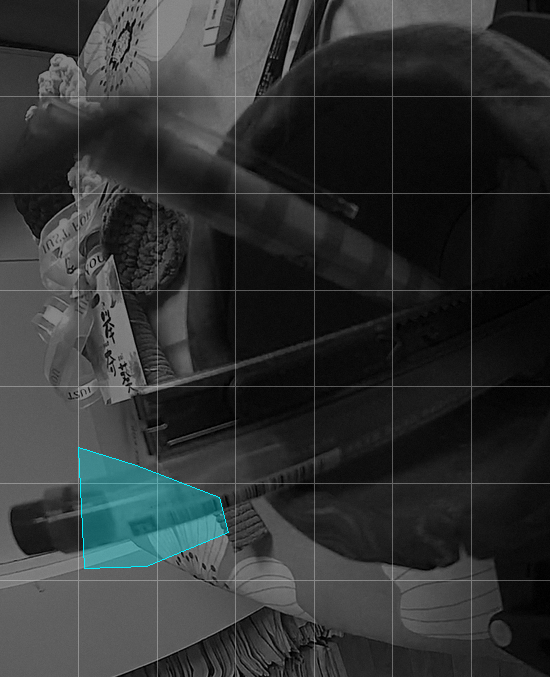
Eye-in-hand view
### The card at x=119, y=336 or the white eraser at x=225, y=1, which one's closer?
The white eraser

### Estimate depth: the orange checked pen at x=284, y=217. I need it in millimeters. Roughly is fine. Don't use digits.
Sixty-three millimetres

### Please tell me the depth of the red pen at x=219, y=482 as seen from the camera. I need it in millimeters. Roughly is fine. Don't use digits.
Fifty-six millimetres

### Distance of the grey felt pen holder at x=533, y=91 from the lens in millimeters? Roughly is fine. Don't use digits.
Thirty-three millimetres

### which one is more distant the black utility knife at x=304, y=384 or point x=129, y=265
Point x=129, y=265

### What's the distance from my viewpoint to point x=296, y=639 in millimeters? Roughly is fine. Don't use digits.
Eight hundred ninety-three millimetres

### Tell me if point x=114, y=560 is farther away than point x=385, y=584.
Yes

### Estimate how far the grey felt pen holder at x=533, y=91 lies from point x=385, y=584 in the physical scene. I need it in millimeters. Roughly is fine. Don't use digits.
Two hundred three millimetres

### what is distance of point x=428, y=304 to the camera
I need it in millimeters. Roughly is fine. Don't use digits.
Seventy millimetres

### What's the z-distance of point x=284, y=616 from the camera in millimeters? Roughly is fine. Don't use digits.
Eight hundred eighty-five millimetres

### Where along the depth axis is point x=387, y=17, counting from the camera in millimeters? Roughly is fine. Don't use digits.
One hundred thirty-four millimetres

